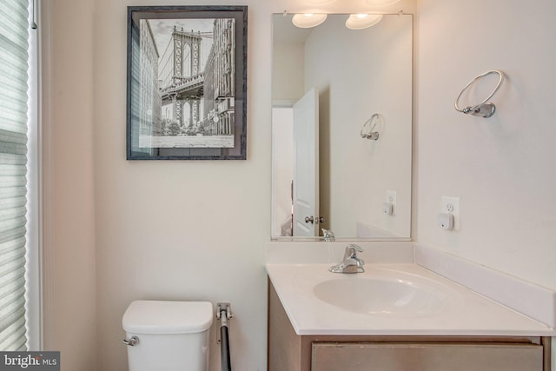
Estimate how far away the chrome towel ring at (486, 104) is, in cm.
99.1
